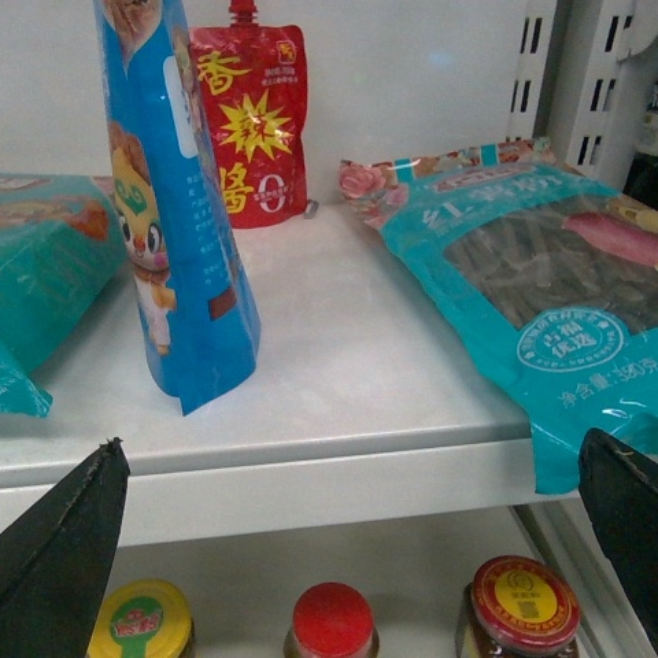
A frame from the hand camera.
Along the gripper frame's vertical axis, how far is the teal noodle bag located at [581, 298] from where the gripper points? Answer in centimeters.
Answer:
4.0 centimeters down
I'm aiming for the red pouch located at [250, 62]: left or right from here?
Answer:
left
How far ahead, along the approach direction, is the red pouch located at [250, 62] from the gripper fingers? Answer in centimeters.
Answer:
39.1 centimeters
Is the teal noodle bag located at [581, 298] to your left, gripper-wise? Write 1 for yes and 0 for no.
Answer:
0
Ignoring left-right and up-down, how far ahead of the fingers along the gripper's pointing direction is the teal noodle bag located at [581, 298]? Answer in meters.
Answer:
0.154 meters
